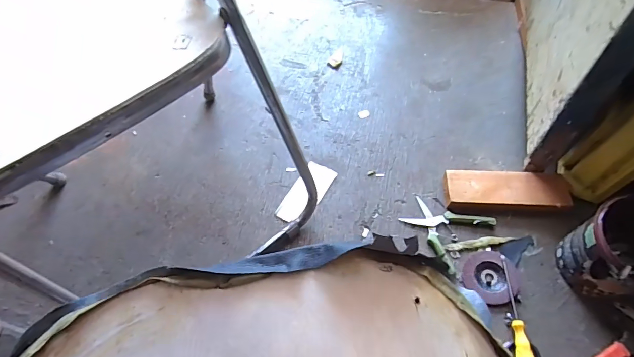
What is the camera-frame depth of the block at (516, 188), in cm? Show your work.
Edge pixels: (444, 190), (570, 190)
True size across the view ≈ 26.4 cm
Size in the image = 570 - 444 = 126 px
Focal length ≈ 360 px
Distance from the camera = focal length · true size / size in the image = 360 · 26.4 / 126 = 75.4 cm
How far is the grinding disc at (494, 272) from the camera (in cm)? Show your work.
Edge pixels: (460, 277), (519, 277)
True size across the view ≈ 11.1 cm
Size in the image = 519 - 460 = 59 px
Distance from the camera = focal length · true size / size in the image = 360 · 11.1 / 59 = 67.7 cm
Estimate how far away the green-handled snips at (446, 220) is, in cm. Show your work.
Edge pixels: (397, 219), (454, 266)
True size across the view ≈ 15.1 cm
Size in the image = √((454 - 397)² + (266 - 219)²) = 74 px
Distance from the camera = focal length · true size / size in the image = 360 · 15.1 / 74 = 73.5 cm
